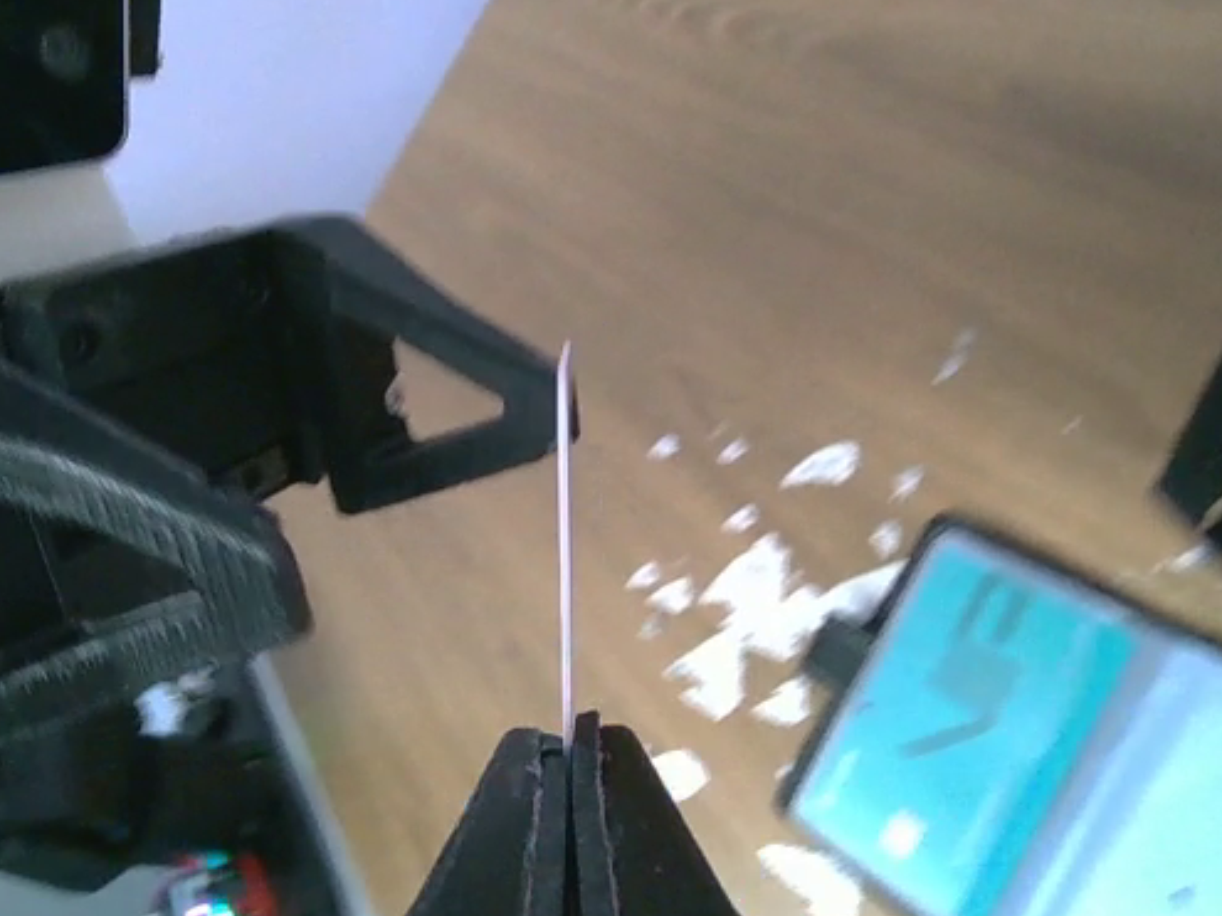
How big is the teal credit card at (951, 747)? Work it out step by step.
True size: about 9.4 cm
Endpoints: (882, 880), (1044, 571)
Size in pixels = sqrt((1044 - 882)^2 + (880 - 571)^2) = 349 px
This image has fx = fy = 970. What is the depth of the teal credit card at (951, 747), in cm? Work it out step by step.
Depth = focal length * true size / size in pixels = 970 * 9.4 / 349 = 26.1 cm
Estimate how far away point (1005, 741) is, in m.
0.249
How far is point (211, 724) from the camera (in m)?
0.557
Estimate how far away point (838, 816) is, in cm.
27.1
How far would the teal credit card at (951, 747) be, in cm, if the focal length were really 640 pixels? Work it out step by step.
Depth = focal length * true size / size in pixels = 640 * 9.4 / 349 = 17.2 cm
